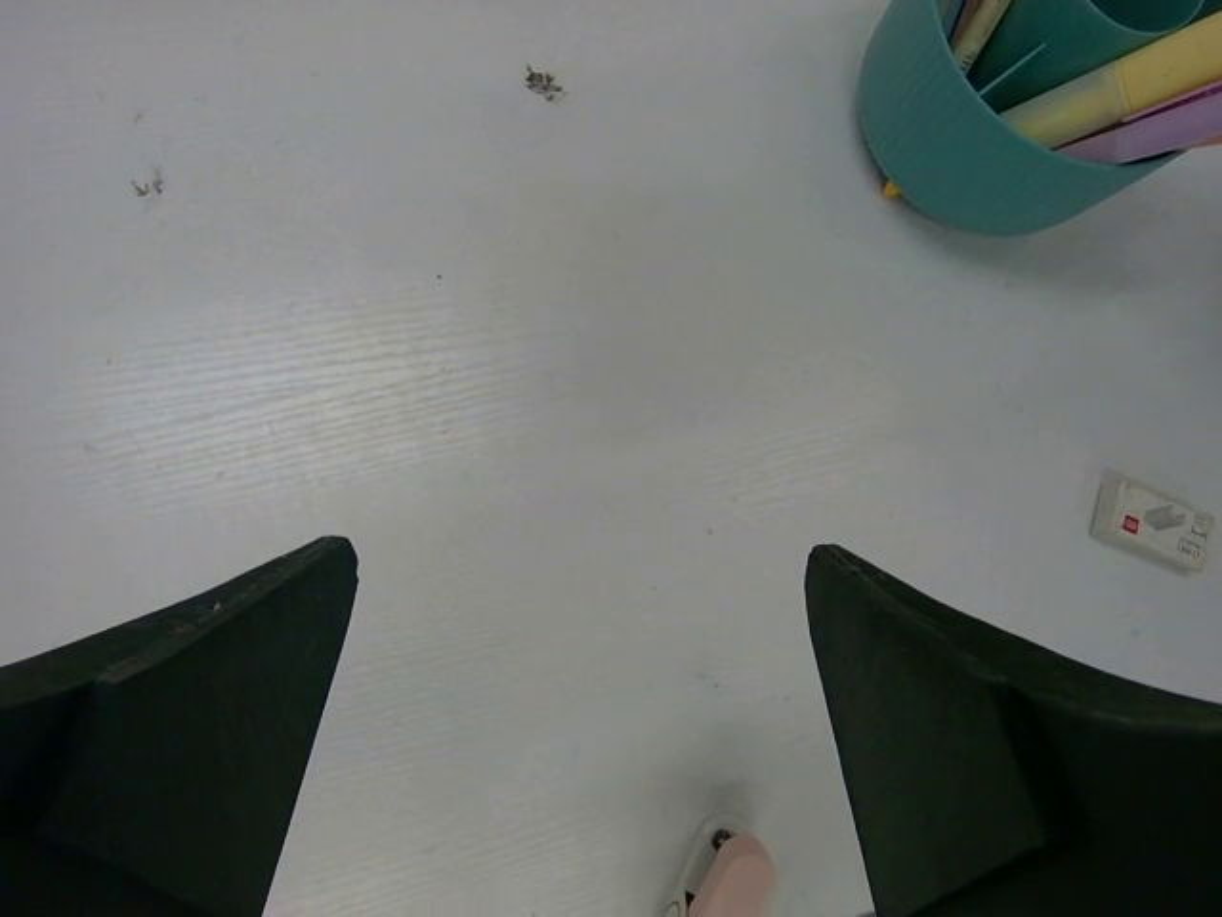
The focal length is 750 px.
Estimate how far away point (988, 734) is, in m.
0.079
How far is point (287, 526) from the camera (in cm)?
34.0
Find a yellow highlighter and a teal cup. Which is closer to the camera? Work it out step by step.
Yellow highlighter: pixel (1180, 62), depth ≈ 28.7 cm
Teal cup: pixel (957, 161), depth ≈ 33.7 cm
Depths: 28.7 < 33.7
Closer to the camera: yellow highlighter
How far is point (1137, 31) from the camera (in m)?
0.298
